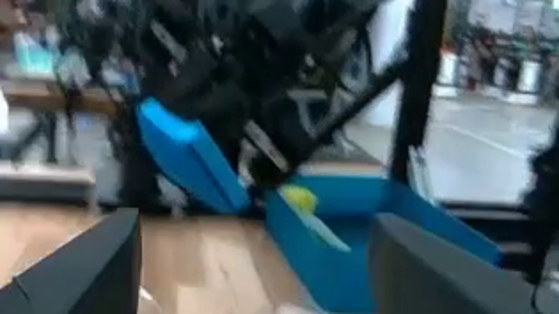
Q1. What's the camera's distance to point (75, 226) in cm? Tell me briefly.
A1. Looks like 69 centimeters.

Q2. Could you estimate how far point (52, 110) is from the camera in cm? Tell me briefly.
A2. Depth: 182 centimeters.

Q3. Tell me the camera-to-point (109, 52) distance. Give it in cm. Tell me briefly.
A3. Estimated at 188 centimeters.

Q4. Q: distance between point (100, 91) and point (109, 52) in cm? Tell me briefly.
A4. Looks like 15 centimeters.

